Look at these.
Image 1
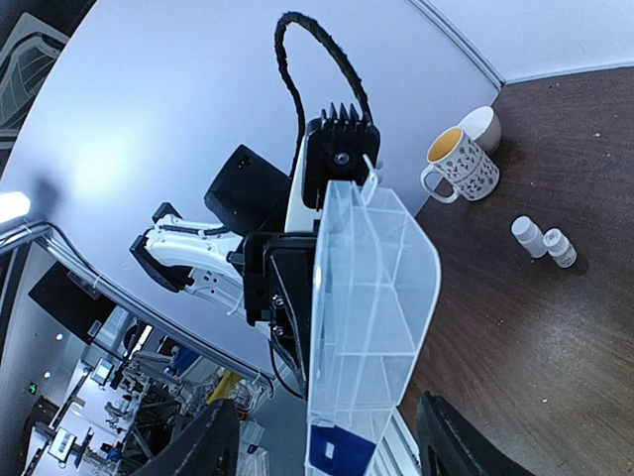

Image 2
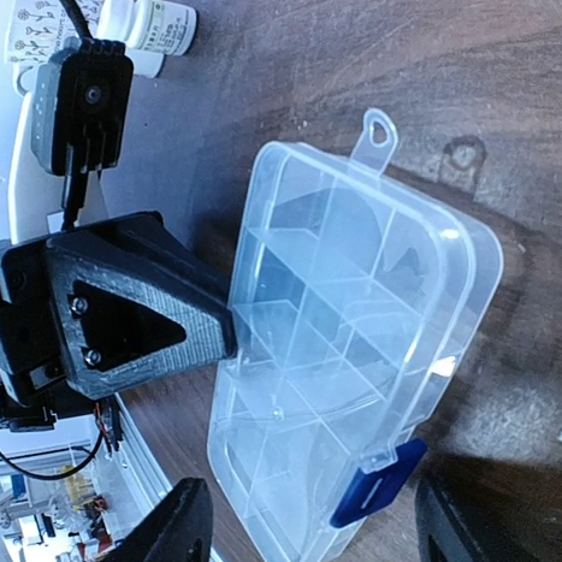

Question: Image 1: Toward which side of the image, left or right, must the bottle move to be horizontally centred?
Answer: Left.

